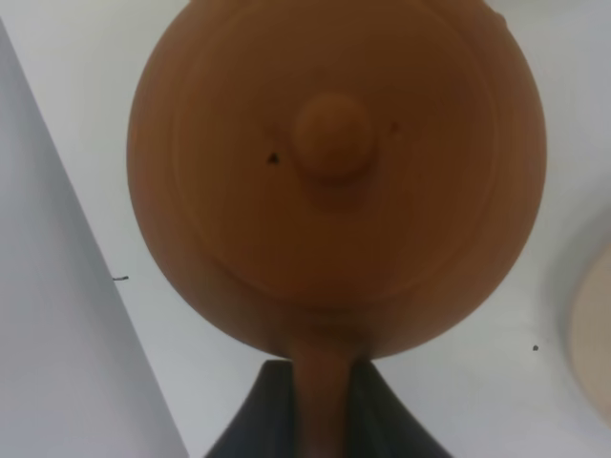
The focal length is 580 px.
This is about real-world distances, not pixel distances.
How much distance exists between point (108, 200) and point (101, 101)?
0.145 ft

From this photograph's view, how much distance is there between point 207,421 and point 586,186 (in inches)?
8.00

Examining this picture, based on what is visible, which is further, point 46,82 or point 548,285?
point 46,82

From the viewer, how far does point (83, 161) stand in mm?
256

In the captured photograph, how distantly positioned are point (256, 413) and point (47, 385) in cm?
24.2

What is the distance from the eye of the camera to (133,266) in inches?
10.59

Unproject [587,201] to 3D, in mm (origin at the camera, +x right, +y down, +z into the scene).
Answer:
(88, -10, 186)

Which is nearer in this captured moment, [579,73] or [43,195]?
[579,73]

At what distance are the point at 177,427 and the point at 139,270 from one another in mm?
88

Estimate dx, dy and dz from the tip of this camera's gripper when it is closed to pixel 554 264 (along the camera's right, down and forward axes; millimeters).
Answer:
(79, -19, 73)

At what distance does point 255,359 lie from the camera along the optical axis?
0.264 m

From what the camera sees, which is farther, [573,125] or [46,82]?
[46,82]

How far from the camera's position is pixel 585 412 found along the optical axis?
213 mm

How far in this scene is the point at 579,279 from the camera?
19.5 cm

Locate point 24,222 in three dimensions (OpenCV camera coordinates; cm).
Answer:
(-13.6, -0.5, 27.9)

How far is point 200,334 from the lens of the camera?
0.270m

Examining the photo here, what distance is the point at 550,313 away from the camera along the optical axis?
0.203 m

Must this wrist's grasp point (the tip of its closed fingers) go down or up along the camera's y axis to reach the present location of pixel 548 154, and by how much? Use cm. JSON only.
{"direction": "up", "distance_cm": 5.5}

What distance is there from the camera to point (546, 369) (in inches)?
8.32

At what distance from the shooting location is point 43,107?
0.824 feet

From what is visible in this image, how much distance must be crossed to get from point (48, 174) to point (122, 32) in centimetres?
8.1

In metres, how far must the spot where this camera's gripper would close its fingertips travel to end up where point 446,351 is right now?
0.112

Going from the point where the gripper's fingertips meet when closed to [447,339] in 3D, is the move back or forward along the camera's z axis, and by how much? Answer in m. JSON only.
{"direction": "forward", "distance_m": 0.097}

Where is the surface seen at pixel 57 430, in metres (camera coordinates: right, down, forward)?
(-0.129, 0.101, 0.300)

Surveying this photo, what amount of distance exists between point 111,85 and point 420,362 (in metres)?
0.167
